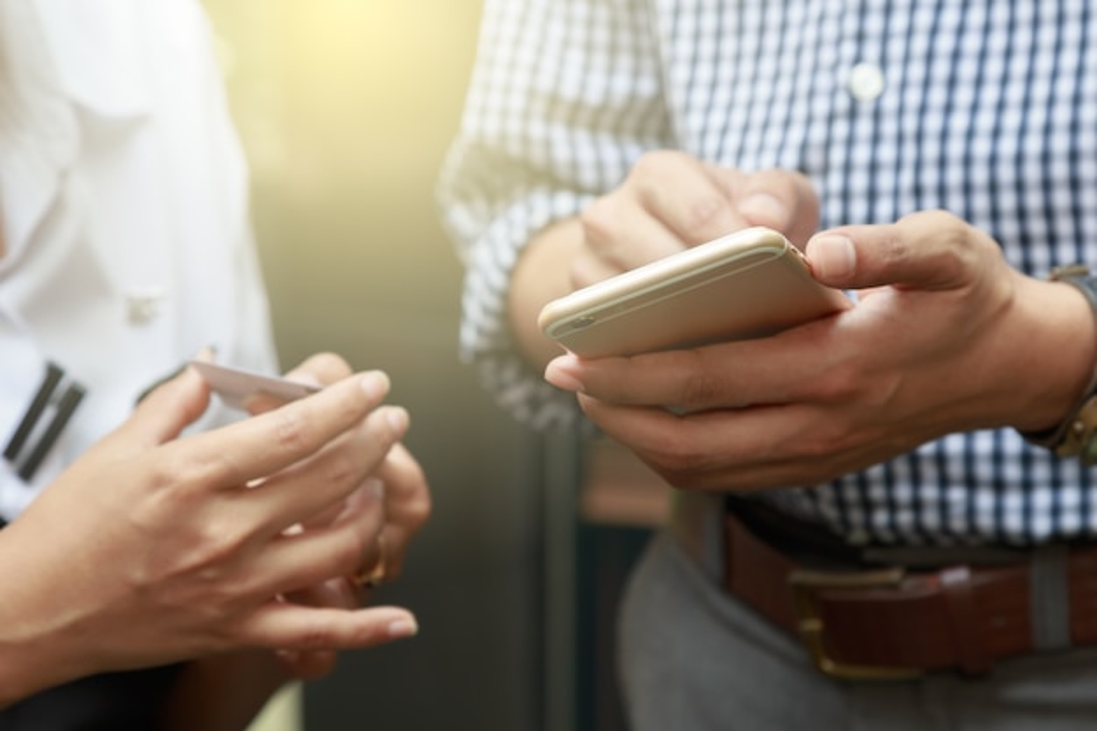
* **breadth of the belt buckle:** 0.049 meters
* **the smartphone at (693, 298) depth value:** 0.583 meters
* **depth to the belt buckle:** 0.776 meters
